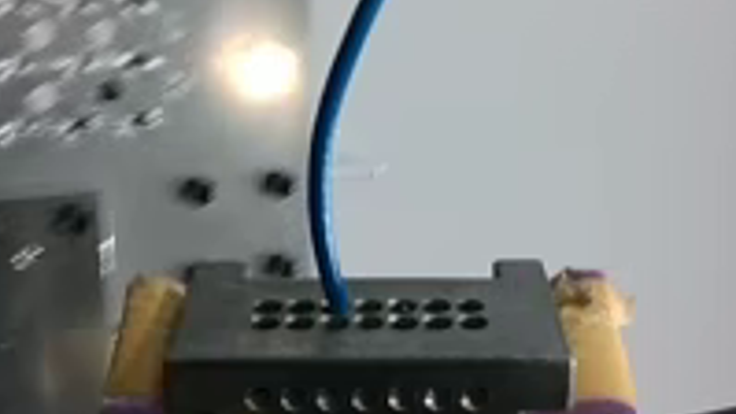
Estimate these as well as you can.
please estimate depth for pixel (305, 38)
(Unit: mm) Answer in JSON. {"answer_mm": 393}
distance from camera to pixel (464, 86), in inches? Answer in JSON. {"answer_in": 45.0}
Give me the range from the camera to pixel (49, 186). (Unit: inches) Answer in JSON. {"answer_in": 14.4}
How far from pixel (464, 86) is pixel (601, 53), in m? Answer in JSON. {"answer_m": 0.169}
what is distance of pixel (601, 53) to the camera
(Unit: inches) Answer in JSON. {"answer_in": 47.2}
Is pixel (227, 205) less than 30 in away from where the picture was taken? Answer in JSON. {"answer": true}
